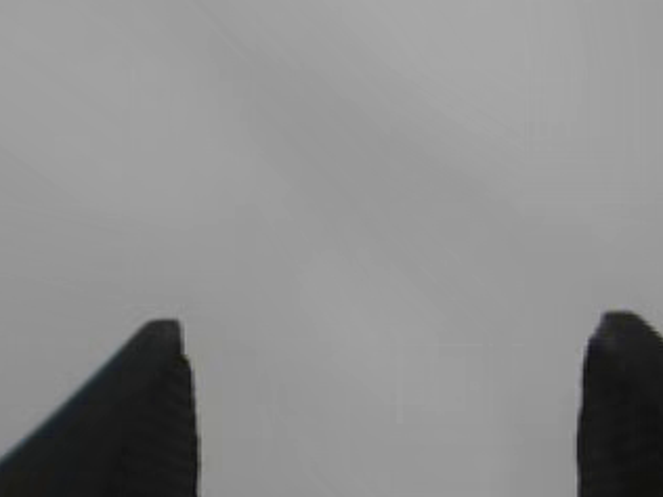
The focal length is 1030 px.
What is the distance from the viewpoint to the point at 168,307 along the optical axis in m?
0.335

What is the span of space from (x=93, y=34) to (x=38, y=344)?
0.323ft

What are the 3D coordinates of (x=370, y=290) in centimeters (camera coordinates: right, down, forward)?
(1.3, 1.3, 33.7)

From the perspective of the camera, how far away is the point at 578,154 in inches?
13.21

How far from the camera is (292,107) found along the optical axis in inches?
12.98

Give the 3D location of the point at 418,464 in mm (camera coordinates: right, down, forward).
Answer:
(29, 70, 345)

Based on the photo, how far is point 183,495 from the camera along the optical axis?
0.115 meters

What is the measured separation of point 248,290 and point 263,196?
0.100ft

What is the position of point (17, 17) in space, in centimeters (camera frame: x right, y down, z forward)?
(-9.8, -7.2, 32.3)

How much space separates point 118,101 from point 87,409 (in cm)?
24.1

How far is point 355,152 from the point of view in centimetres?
33.2

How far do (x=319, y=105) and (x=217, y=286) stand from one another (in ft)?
0.218

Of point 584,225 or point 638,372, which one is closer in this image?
point 638,372

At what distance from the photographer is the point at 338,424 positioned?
342mm

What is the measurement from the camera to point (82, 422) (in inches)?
3.79

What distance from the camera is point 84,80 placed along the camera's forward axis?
0.326m

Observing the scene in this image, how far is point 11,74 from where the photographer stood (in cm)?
32.4

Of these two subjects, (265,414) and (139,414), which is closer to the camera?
(139,414)

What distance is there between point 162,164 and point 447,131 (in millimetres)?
92

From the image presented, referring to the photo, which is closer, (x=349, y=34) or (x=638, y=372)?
(x=638, y=372)

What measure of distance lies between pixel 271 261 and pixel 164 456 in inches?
9.03
